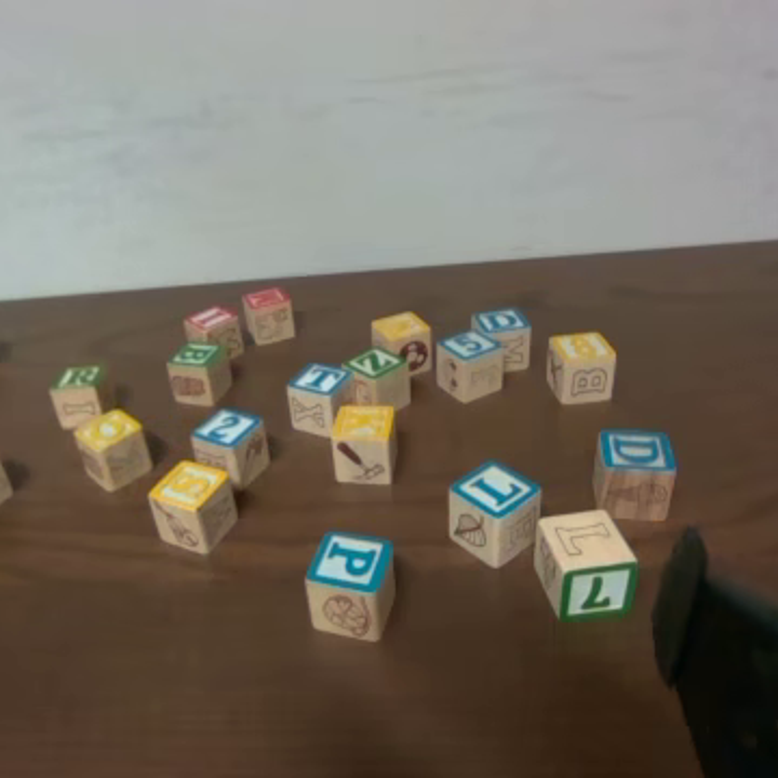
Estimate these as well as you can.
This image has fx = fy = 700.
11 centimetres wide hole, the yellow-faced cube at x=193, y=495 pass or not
yep
